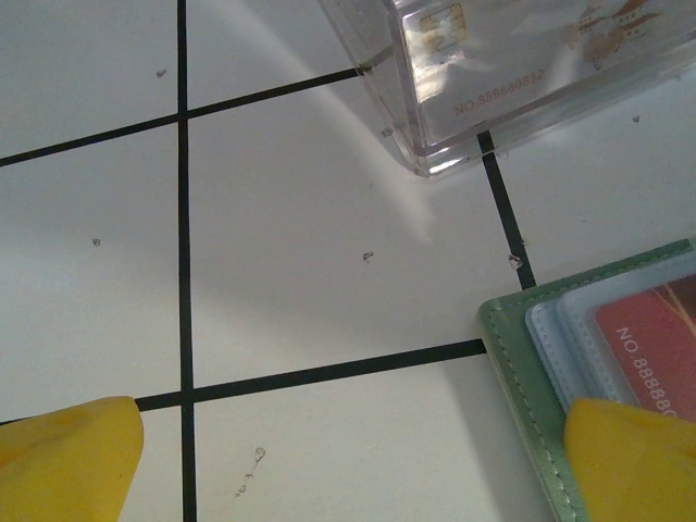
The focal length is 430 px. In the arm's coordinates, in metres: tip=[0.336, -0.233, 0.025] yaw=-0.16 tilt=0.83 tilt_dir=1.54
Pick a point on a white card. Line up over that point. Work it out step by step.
White card: at (511, 54)
Spot straight below the gripper: (362, 420)
Gap right in the image ≈ 0.044 m
Gap up in the image ≈ 0.092 m
Image right, in the arm's axes = (cos(yaw), sin(yaw)) = (cos(-0.16), sin(-0.16)) = (0.987, -0.159)
Image up, in the arm's axes = (-sin(yaw), cos(yaw)) = (0.159, 0.987)
Move = gap right × image right + gap up × image up = 0.044 × (0.987, -0.159) + 0.092 × (0.159, 0.987) = (0.058, 0.084) m
New position = tip + move = (0.336, -0.233) + (0.058, 0.084) = (0.394, -0.149) m
Distance to move = √(0.058² + 0.084²) = 0.102 m
Lined up before the move (within 0.02 m)? 0.102 ≥ 0.02, so no
